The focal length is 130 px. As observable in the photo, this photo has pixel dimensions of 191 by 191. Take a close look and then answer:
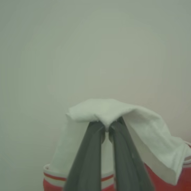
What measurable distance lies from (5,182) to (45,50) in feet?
0.778

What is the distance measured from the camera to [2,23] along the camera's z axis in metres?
0.208

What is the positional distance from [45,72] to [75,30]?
0.363ft

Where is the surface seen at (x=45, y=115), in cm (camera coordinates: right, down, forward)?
(-8.3, 3.5, 21.7)

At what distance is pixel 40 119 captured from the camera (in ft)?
0.706

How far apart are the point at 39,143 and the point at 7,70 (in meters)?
0.128

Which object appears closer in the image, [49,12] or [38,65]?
[38,65]

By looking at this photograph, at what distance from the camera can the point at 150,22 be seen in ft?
0.980

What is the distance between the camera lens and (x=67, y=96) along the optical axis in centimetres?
22.5

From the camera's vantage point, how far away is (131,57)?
298mm

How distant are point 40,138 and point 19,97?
76mm

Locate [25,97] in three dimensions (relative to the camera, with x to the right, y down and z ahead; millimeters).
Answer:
(-111, 3, 204)

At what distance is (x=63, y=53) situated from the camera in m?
0.240

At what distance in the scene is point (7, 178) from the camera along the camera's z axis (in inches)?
8.27

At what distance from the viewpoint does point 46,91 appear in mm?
213

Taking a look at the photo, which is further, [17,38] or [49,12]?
[49,12]

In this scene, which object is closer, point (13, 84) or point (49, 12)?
point (13, 84)

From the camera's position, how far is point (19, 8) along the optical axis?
0.228m

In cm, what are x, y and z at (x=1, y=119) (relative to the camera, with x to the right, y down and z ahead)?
(-14.5, 3.7, 19.8)

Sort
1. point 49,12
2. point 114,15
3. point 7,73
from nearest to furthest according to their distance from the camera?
point 7,73 → point 49,12 → point 114,15

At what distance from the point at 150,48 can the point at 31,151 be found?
334 millimetres

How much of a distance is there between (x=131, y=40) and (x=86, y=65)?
12.0 cm

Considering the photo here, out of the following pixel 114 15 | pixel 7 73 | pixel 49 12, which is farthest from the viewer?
pixel 114 15
